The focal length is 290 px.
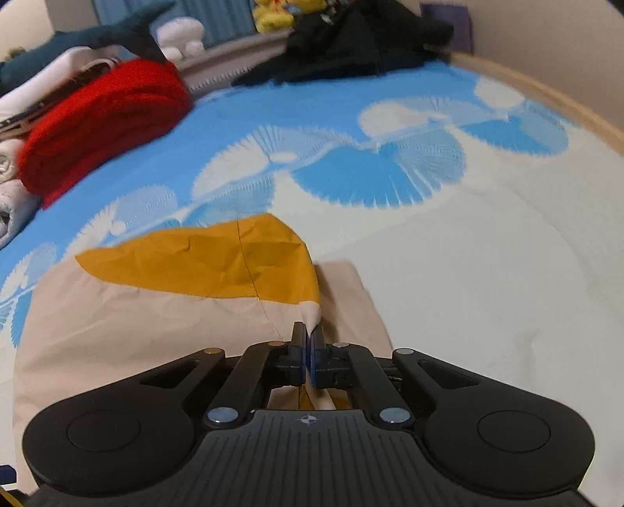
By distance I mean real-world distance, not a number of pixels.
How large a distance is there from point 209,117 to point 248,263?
2.116ft

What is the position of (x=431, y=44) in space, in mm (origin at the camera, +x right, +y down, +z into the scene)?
(353, -633, 619)

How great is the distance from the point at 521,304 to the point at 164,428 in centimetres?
25.8

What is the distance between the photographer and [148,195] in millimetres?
454

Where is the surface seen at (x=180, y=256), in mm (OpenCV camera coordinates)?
(-88, -3, 183)

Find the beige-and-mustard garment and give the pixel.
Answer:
(155, 312)

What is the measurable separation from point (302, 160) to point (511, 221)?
29.0cm

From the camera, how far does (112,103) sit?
21.01 inches

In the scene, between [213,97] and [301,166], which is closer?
[301,166]

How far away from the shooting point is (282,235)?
18.9cm

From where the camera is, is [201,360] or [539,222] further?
[539,222]

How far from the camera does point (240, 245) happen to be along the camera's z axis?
18.2 centimetres

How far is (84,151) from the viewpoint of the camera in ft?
1.963

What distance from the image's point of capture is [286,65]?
2.516ft

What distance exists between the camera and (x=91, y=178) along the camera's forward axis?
2.052 ft

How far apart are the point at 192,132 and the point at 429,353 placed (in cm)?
66.9

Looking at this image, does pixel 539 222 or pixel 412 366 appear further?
pixel 539 222

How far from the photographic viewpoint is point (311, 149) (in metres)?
0.421
